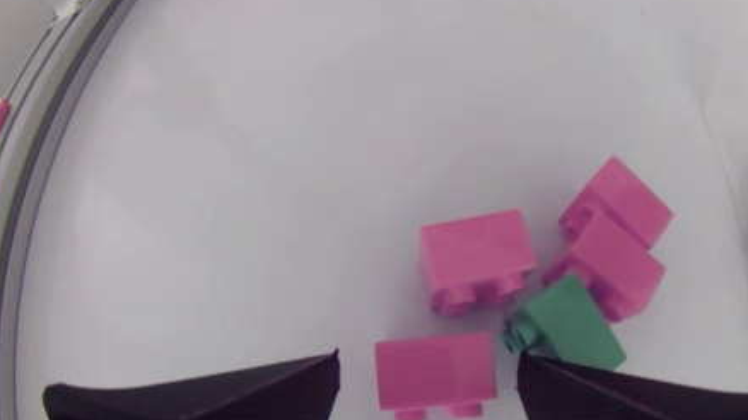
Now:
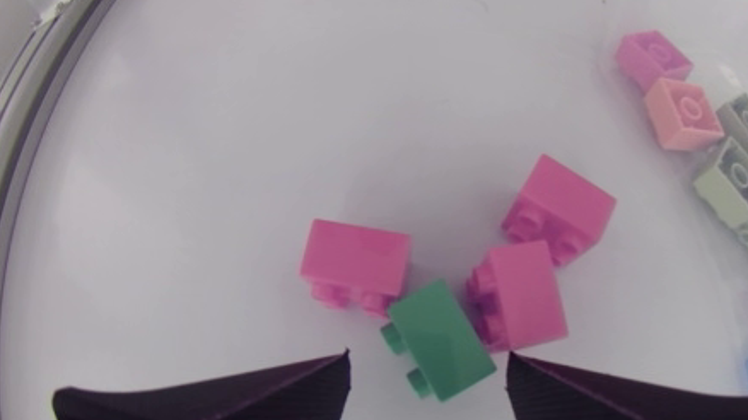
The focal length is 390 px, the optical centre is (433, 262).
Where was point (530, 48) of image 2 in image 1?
[588, 59]
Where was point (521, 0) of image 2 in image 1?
[571, 13]
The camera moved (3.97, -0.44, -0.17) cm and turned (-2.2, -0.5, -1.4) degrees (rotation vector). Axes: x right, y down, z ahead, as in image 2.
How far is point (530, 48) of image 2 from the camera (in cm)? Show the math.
Match in image 1: (588, 59)
Lens distortion: too large to triangulate
Depth by eye ≈ 18.2 cm
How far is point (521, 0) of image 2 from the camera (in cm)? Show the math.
Match in image 1: (571, 13)
Lens distortion: too large to triangulate
Depth by eye ≈ 19.5 cm
